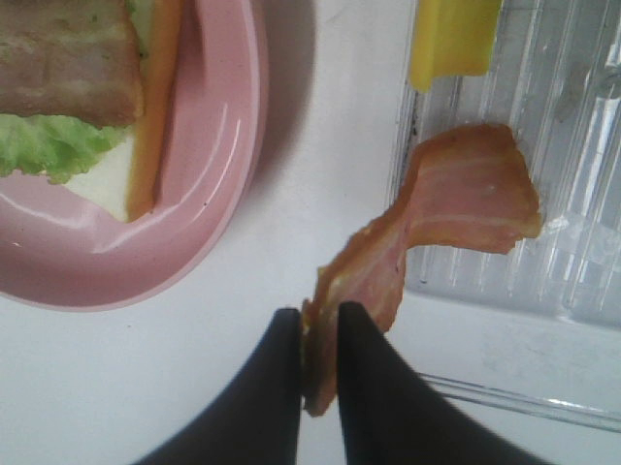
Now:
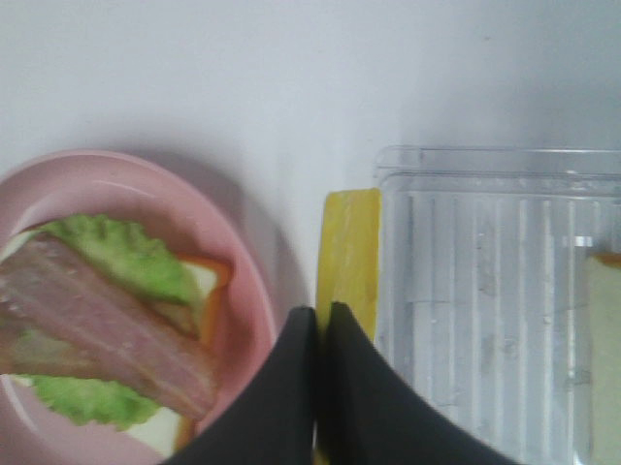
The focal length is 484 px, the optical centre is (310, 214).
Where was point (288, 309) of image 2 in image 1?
[279, 25]
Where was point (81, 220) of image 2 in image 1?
out of view
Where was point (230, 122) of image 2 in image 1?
out of view
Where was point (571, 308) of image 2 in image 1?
out of view
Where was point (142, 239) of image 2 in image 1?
out of view
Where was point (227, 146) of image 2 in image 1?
out of view
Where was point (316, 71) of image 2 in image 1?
out of view
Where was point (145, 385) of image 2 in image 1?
[75, 120]
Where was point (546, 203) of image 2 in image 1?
out of view
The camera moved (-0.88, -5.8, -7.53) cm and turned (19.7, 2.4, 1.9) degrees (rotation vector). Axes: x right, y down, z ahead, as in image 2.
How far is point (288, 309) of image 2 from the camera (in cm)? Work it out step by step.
In image 1: (279, 25)
Lens distortion: small
With the camera's turn undone = (279, 25) rotated by (-19.7, -2.4, -1.9) degrees = (258, 201)
Shift in y = 201 - 309 = -108 px
Pixels from centre = 201 - 214 = -13 px
Depth = (focal length · move down - pixels from centre · move ahead) / shift = (484 · (-5.8) - (-13) · (-7.53)) / (-108) = (-2807.2 - 97.89) / (-108) = -2905.09 / (-108) = 26.9 cm
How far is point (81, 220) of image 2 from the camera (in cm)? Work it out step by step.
In image 1: out of view, so can't triangulate
Depth ≈ 26.2 cm
